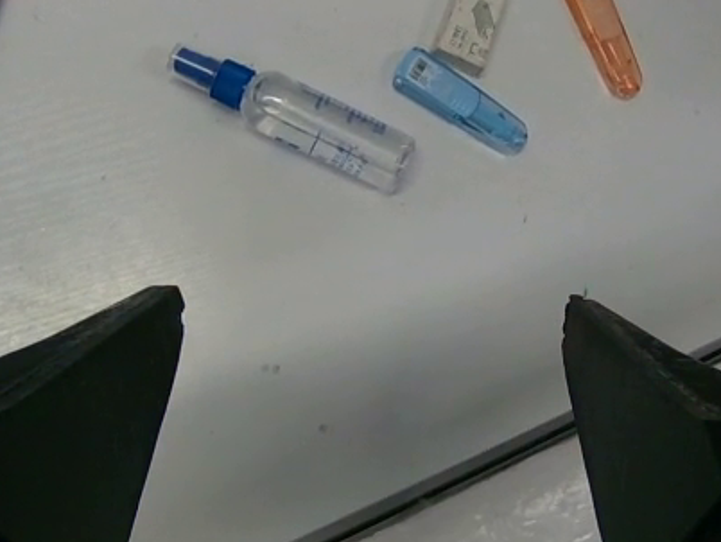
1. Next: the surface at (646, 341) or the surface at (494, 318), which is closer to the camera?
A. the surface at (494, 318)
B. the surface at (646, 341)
B.
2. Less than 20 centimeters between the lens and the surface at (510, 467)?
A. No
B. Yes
A.
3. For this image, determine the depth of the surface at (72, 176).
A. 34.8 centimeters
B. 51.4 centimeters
A.
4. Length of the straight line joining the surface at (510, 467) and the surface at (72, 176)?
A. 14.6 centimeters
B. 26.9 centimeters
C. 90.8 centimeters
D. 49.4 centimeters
B.
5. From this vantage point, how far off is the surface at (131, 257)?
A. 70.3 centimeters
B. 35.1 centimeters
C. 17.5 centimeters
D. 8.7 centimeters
B.
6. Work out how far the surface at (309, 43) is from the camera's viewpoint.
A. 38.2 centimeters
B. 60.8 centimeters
A.
